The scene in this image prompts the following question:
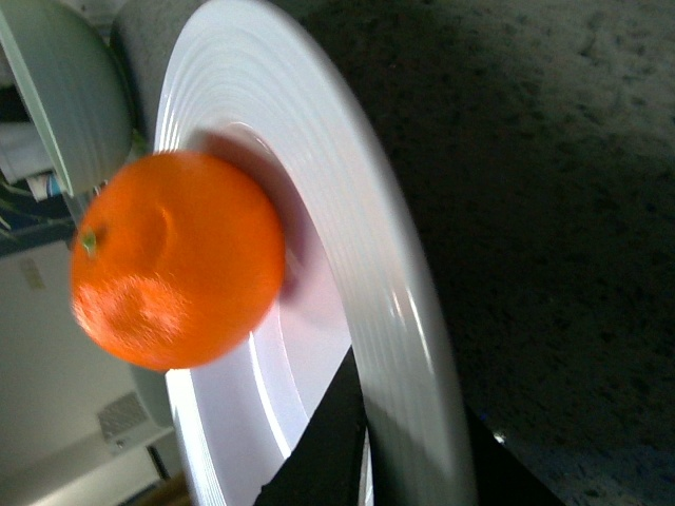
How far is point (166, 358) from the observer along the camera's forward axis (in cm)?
13.0

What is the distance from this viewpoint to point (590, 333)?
8.0 centimetres

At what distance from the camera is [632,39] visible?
0.203 ft

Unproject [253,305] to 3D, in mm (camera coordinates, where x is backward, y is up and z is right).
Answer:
(-133, -15, -27)

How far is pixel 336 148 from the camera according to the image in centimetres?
7.0

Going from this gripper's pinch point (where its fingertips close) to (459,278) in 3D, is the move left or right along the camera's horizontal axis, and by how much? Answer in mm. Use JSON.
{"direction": "right", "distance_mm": 21}

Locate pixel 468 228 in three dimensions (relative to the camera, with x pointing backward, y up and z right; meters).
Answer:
(-0.095, 0.007, 0.029)

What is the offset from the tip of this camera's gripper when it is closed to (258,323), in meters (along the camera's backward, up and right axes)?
(-0.043, 0.000, -0.035)

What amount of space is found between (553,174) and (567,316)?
0.028m

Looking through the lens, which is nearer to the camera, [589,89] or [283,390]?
[589,89]

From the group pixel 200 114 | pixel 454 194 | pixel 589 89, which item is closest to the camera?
pixel 589 89

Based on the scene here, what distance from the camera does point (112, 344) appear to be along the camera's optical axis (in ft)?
0.424

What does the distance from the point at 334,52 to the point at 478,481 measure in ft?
0.334

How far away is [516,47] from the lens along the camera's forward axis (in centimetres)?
7.5

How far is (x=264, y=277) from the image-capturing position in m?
0.133

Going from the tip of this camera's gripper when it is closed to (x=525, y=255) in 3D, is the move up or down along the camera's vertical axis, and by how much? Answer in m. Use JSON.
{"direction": "up", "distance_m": 0.023}

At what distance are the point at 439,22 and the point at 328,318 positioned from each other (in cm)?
9.2

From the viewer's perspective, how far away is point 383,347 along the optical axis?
0.069 m

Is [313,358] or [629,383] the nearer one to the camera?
[629,383]

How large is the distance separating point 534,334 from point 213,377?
0.525 ft

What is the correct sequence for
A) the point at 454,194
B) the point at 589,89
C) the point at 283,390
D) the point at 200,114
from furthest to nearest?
the point at 283,390
the point at 200,114
the point at 454,194
the point at 589,89

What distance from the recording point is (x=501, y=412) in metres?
0.104

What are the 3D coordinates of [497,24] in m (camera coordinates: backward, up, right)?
(-0.076, 0.043, 0.029)

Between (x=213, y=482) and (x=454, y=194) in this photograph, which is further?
(x=213, y=482)

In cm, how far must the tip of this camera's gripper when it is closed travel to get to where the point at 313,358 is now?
5.9

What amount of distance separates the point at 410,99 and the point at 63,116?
0.822ft
